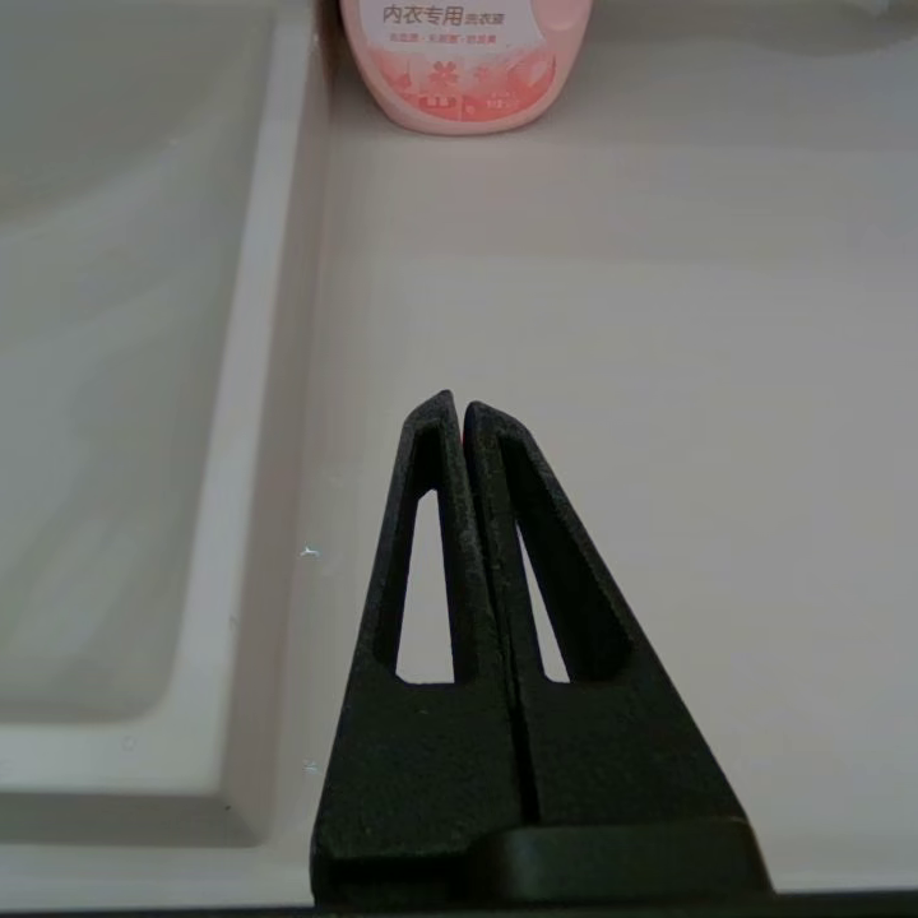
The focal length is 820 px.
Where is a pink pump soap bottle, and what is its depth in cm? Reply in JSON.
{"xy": [463, 59], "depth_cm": 35.4}
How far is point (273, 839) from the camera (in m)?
0.240
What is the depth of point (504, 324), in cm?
33.2
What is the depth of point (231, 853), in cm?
23.8
